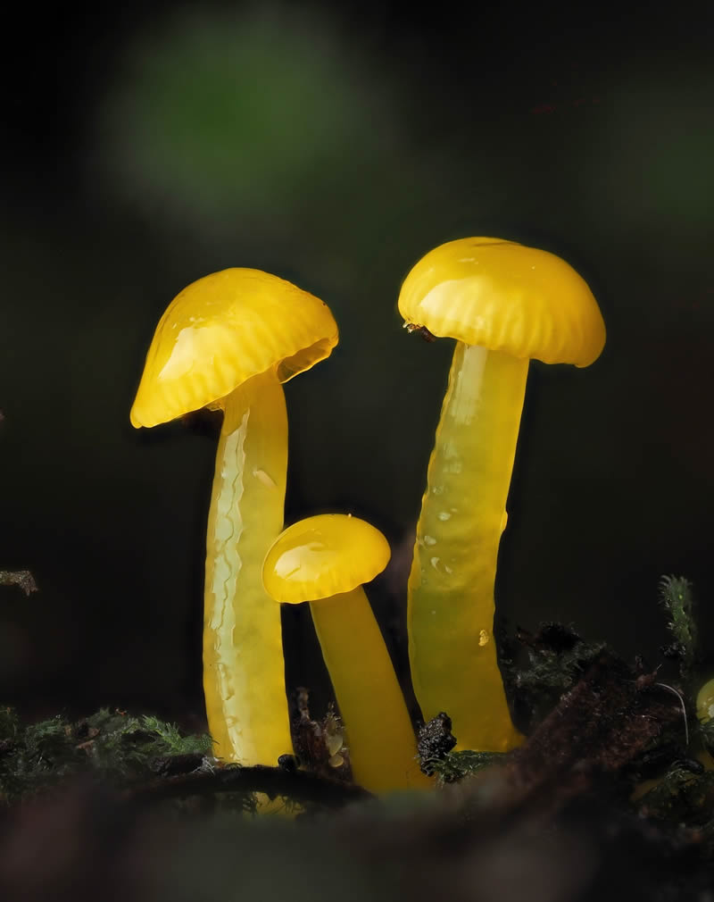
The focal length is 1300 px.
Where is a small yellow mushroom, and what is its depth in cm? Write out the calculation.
Position in the image: (481, 458)
Edges: (460, 747), (507, 242)
Span in the image = sqrt((507 - 460)^2 + (747 - 242)^2) = 507 px
True span: about 3.2 cm
Distance = focal length * true span / span in the image = 1300 * 3.2 / 507 = 8.2 cm
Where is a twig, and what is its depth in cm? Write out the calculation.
Position in the image: (252, 784)
Edges: (127, 789), (370, 793)
Span in the image = sqrt((370 - 127)^2 + (793 - 789)^2) = 243 px
True span: about 1.3 cm
Distance = focal length * true span / span in the image = 1300 * 1.3 / 243 = 7.0 cm
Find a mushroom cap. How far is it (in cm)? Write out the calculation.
Position in the image: (229, 342)
Edges: (139, 385), (318, 298)
Span in the image = sqrt((318 - 139)^2 + (385 - 298)^2) = 199 px
True span: about 1.2 cm
Distance = focal length * true span / span in the image = 1300 * 1.2 / 199 = 7.8 cm
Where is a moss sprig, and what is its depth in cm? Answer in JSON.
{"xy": [680, 621], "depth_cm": 8.0}
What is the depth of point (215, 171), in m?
0.097
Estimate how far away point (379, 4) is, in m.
0.092
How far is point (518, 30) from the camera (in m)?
0.092
